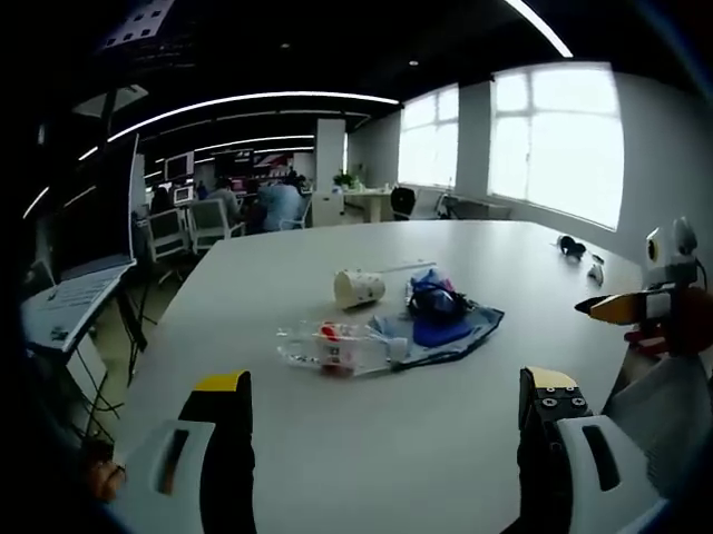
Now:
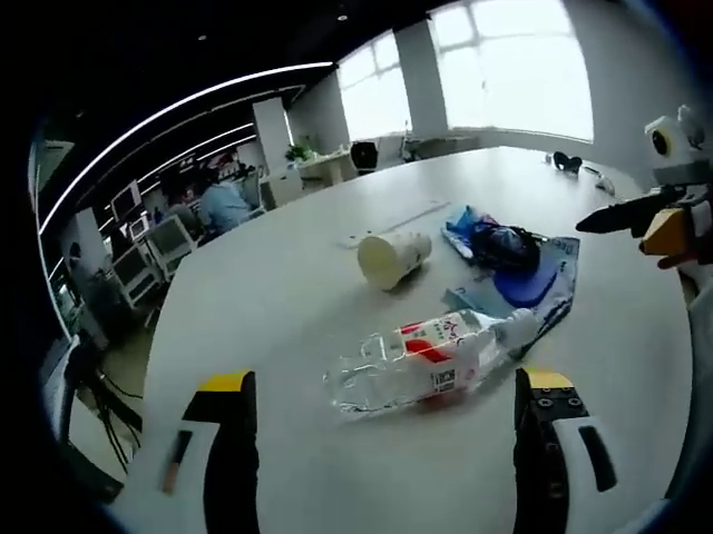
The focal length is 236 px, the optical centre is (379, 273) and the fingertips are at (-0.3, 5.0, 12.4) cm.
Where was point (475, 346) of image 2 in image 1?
[357, 344]
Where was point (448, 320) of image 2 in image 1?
[349, 326]
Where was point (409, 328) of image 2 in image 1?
[328, 323]
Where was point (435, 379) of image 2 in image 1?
[329, 351]
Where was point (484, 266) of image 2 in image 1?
[411, 312]
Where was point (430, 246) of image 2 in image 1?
[384, 290]
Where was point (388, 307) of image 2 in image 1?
[338, 318]
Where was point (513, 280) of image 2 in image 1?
[426, 327]
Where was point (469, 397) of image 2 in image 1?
[352, 377]
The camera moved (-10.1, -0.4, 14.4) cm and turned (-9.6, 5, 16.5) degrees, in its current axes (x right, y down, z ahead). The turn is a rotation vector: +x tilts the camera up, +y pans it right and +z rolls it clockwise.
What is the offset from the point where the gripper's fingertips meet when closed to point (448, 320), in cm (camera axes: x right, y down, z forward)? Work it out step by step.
In image 1: (349, 326)
Lens distortion: small
With the camera's turn undone = (349, 326) rotated by (9.6, -5, -16.5) degrees = (340, 296)
Disparity in x = 340 - 448 = -108 px
Pixels from centre = 340 - 379 = -39 px
Depth = (focal length · move right - pixels from centre · move ahead) / disparity = (236 · (-10.1) - (-39) · 14.4) / (-108) = (-2383.6 - (-561.6)) / (-108) = -1822 / (-108) = 16.9 cm
Right of the camera ≈ 5.2 cm
Down from the camera ≈ 3.5 cm
From the fingertips = (right, down, depth) - fingertips = (5.2, 3.5, 16.9) - (-0.3, 5.0, 12.4) = (5.5, -1.5, 4.5) cm
Between the fingers? no
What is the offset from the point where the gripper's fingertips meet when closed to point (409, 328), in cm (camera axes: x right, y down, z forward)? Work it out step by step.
In image 1: (328, 323)
Lens distortion: small
With the camera's turn undone = (328, 323) rotated by (9.6, -5, -16.5) degrees = (319, 299)
Disparity in x = 319 - 409 = -90 px
Pixels from centre = 319 - 379 = -60 px
Depth = (focal length · move right - pixels from centre · move ahead) / disparity = (236 · (-10.1) - (-60) · 14.4) / (-90) = (-2383.6 - (-864)) / (-90) = -1519.6 / (-90) = 16.9 cm
Right of the camera = (x - centre x) · depth / focal length = (409 - 379) · 16.9 / 236 = 2.1 cm
Down from the camera = (y - centre y) · depth / focal length = (328 - 273) · 16.9 / 236 = 3.9 cm
From the fingertips = (right, down, depth) - fingertips = (2.1, 3.9, 16.9) - (-0.3, 5.0, 12.4) = (2.4, -1.1, 4.5) cm
Between the fingers? no
